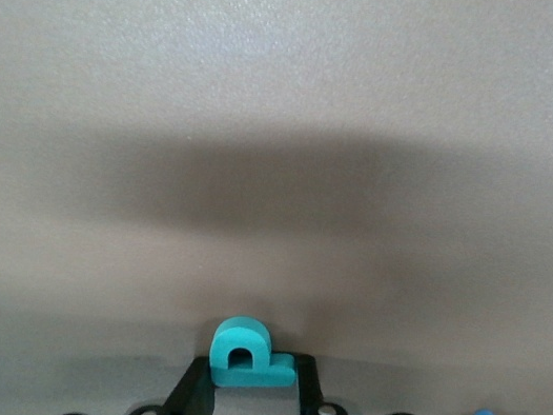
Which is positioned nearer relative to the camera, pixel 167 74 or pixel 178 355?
pixel 167 74

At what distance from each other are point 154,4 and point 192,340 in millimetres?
111

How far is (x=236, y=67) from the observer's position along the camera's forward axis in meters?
0.124

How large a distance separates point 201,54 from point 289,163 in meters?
0.042

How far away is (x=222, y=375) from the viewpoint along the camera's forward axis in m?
0.144

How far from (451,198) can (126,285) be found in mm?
116

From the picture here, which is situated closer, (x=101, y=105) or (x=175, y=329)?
(x=101, y=105)

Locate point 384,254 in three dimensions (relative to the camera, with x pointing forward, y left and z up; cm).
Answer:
(14.1, -3.8, -1.6)

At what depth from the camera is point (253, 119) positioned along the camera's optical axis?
0.419ft

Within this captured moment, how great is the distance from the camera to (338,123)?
0.129m

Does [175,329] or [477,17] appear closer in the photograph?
[477,17]

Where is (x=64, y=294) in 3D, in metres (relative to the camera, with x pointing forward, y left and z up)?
(0.142, 0.075, -0.031)

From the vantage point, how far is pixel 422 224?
13.9cm

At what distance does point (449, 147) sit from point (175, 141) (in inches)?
3.45

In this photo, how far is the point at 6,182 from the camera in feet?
0.429

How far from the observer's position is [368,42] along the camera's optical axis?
123mm

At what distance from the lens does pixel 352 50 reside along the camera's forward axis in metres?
0.123

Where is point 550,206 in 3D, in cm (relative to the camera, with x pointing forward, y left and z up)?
(13.8, -9.4, 0.0)

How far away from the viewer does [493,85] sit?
127 mm

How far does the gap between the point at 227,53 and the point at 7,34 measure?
64 mm

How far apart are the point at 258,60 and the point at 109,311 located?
0.327 ft
